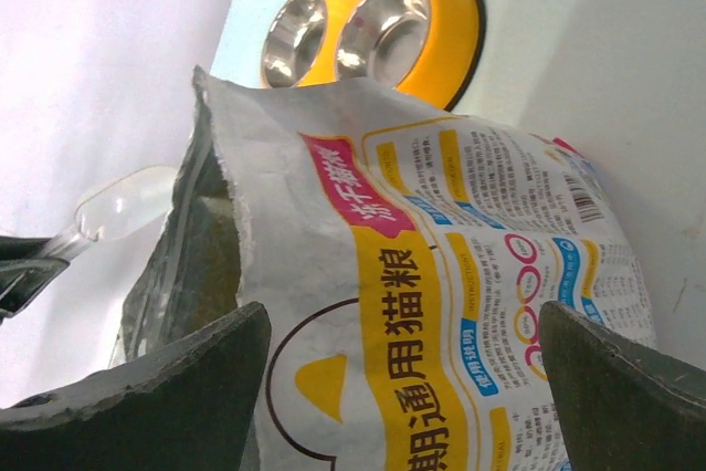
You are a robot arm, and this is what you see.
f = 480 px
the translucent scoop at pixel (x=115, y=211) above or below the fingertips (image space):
above
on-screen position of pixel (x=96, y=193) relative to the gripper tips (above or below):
above
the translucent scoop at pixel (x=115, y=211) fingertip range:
44.2 centimetres
